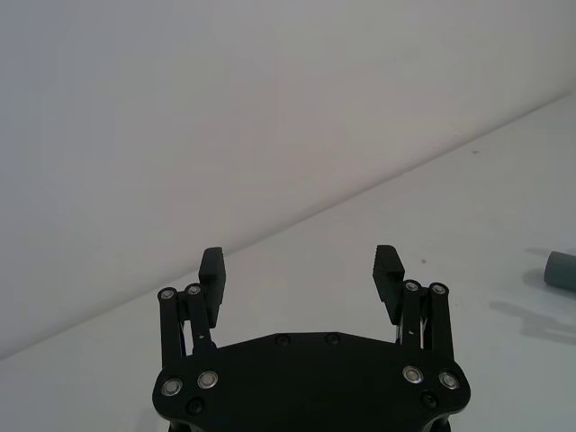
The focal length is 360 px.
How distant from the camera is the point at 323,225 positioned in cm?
41.8

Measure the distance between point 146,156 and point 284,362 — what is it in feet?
0.95

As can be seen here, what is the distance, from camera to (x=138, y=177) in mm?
346

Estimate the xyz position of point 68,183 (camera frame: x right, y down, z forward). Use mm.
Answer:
(-199, -31, 319)

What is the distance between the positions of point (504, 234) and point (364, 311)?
17.8 centimetres

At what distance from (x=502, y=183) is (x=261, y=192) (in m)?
0.31

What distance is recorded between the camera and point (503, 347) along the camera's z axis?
251 mm

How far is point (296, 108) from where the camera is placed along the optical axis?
0.42 metres

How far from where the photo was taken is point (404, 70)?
0.51 metres

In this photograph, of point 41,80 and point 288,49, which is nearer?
point 41,80

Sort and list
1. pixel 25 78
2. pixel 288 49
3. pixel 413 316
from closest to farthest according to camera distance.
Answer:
pixel 413 316, pixel 25 78, pixel 288 49

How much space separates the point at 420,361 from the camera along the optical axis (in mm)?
104

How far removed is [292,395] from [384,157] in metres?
0.49

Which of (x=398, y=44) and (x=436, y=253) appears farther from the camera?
(x=398, y=44)

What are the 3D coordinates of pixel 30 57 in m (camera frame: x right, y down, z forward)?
(-0.197, -0.123, 0.269)

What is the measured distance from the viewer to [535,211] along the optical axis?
0.39m

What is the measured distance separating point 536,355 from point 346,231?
0.21 metres

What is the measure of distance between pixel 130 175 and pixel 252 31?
7.31 inches

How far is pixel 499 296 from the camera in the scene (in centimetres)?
29.2

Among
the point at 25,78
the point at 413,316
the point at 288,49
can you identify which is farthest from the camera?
the point at 288,49

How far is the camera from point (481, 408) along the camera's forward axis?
8.56 inches

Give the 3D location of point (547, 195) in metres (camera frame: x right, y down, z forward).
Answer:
(0.312, -0.026, 0.419)
